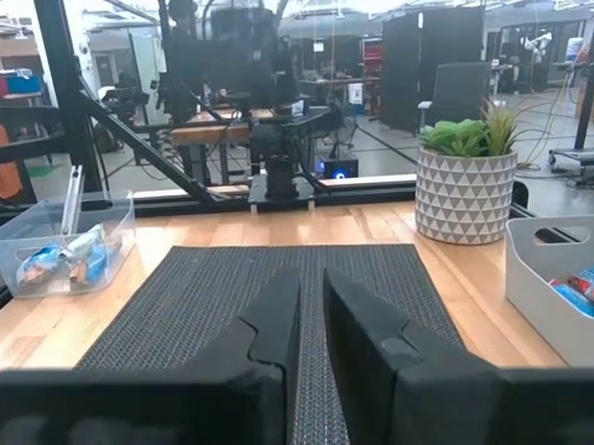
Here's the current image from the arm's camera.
The spot at pixel x=323, y=22 sits 4317mm from the camera.
Seen from the camera, the spot at pixel x=378, y=125 lies further off than the spot at pixel x=437, y=235 by about 3915mm.
The spot at pixel x=510, y=53 sits 4233mm from the camera.
distance from the spot at pixel x=86, y=204 to the spot at pixel x=201, y=237 is roughly 194mm
The spot at pixel x=201, y=237 is at a depth of 649mm.
